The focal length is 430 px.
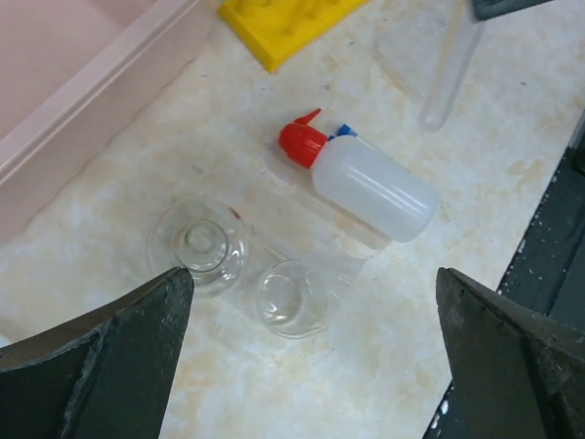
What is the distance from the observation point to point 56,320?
13.34 inches

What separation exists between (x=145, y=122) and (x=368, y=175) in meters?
0.200

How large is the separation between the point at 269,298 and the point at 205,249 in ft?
0.330

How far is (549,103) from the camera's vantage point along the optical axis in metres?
0.491

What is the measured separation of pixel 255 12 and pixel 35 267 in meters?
0.295

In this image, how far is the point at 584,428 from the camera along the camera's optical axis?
0.215 feet

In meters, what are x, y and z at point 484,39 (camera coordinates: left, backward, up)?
(-0.224, -0.486, 0.210)

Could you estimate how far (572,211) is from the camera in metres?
0.466

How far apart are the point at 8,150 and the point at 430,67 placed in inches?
15.84

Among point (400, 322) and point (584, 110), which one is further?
point (584, 110)

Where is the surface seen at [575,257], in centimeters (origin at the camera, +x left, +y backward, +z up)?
(-31.3, -45.3, -4.2)

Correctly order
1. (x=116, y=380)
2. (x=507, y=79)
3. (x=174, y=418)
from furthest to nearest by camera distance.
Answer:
(x=507, y=79) > (x=174, y=418) > (x=116, y=380)

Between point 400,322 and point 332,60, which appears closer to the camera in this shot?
point 400,322

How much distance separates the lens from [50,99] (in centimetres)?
22.8

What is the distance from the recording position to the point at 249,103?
0.407 metres

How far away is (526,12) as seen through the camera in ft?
1.667

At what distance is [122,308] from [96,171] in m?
0.295

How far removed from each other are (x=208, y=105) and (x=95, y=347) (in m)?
0.340

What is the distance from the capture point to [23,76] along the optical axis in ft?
1.192

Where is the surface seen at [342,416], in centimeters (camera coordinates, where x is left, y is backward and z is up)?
(-4.5, -37.4, -17.5)

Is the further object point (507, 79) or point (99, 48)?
point (507, 79)

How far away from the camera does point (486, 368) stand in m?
0.103

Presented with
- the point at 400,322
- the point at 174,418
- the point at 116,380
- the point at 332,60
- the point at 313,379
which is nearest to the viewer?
the point at 116,380
